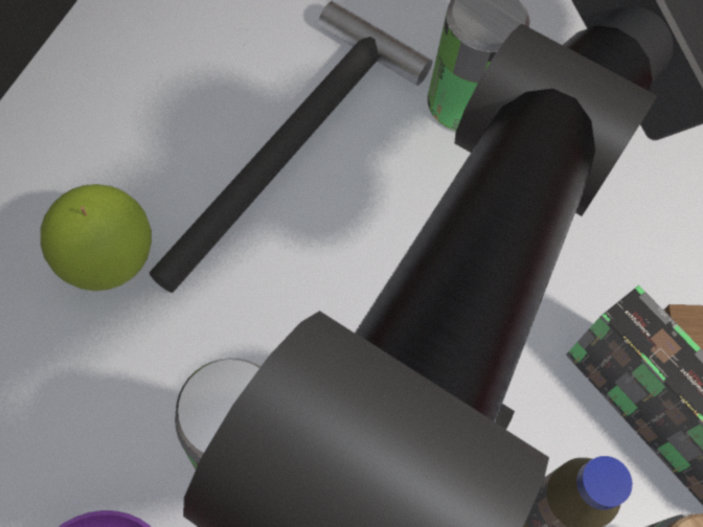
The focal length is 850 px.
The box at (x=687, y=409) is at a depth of 58.0 centimetres.
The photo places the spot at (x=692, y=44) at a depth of 55.3 centimetres.
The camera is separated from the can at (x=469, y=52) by 66.7 centimetres.
